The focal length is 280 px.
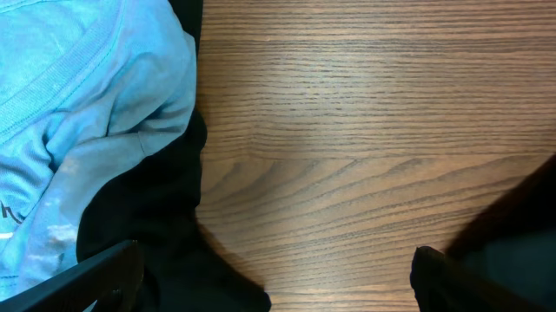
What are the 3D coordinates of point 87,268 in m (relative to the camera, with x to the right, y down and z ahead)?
(-0.048, 0.028, 0.071)

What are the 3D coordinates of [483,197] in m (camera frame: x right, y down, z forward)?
(0.175, 0.035, 0.240)

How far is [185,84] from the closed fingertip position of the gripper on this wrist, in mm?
133

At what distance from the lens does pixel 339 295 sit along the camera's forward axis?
255 mm

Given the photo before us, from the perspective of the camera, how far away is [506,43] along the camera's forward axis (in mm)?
211

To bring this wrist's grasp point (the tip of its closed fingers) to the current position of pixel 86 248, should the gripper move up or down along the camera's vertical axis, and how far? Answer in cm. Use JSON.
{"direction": "down", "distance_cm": 2.8}

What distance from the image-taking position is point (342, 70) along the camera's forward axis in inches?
8.26

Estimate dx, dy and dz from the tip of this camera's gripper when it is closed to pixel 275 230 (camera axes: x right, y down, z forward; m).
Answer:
(-0.002, 0.029, 0.142)

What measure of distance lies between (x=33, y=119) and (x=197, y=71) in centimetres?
11.3

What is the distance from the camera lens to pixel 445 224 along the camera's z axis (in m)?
0.244

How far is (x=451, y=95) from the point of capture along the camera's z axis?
218 millimetres

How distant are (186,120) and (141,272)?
4.43 inches

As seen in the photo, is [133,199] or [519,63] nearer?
[133,199]

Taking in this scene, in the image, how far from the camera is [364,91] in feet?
0.702

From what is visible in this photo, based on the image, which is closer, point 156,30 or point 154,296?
point 156,30

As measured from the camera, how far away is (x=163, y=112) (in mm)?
184

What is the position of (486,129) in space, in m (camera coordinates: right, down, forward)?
(0.167, -0.022, 0.226)

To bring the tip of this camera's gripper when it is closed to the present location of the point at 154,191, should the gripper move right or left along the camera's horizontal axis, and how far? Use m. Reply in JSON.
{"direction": "left", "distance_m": 0.087}

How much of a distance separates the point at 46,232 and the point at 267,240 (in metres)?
0.159

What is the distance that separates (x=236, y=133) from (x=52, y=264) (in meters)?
0.159

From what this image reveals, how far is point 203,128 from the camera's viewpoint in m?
0.209

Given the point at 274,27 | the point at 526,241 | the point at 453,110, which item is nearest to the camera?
the point at 274,27

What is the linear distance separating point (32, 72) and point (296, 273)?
9.69 inches

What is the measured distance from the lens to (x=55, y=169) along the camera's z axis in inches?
7.68

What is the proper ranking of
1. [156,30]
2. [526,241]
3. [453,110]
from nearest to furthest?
[156,30] < [453,110] < [526,241]

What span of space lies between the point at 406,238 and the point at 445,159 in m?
0.076

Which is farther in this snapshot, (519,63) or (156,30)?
(519,63)
